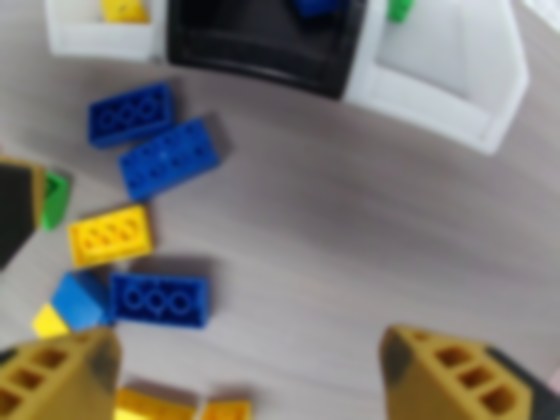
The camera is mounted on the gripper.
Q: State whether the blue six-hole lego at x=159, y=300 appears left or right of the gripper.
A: Left
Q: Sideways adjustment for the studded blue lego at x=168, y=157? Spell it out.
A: Two inches left
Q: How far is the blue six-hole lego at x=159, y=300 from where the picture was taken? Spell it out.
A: Seven inches
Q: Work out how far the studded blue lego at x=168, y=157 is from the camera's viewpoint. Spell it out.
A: Eight inches
